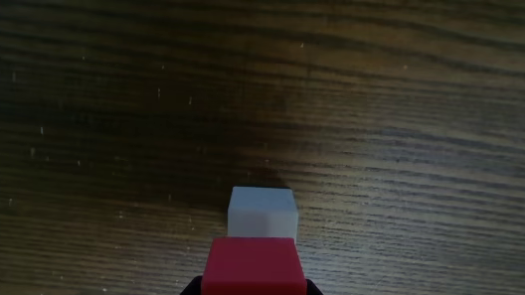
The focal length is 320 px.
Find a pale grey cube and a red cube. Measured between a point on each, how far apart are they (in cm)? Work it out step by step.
Pale grey cube: at (262, 213), depth: about 11.7 cm
Red cube: at (255, 283), depth: about 7.7 cm
Difference across the image: about 1.3 cm
Depth difference = 11.7 - 7.7 = 4.0 cm
Total distance = sqrt(difference across the image^2 + depth difference^2) = sqrt(1.3^2 + 4.0^2) = 4.2 cm
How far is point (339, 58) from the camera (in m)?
0.13
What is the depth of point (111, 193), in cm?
14.4
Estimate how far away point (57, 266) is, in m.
0.16
